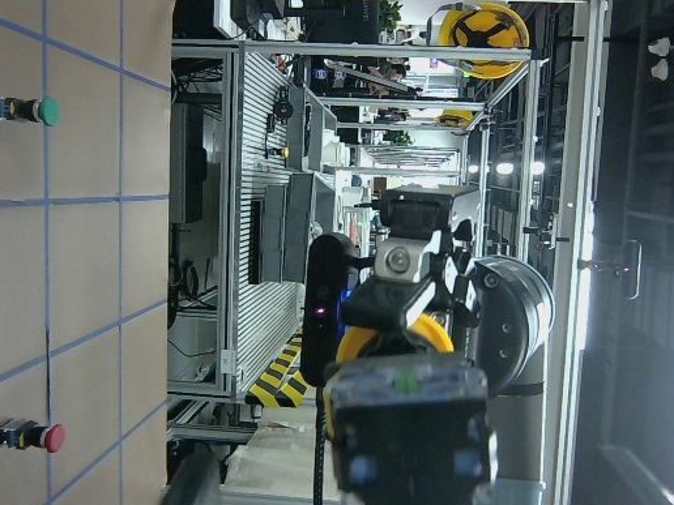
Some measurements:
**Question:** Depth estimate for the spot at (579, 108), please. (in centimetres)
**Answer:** about 157.6 centimetres

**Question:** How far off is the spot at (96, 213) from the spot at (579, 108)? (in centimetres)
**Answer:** about 121.3 centimetres

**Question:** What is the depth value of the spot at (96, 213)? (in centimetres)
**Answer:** about 108.2 centimetres

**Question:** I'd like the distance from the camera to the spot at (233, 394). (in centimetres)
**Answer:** about 212.3 centimetres

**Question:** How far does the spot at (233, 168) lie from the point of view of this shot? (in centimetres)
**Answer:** about 202.9 centimetres

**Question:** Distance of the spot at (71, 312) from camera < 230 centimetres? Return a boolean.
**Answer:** true

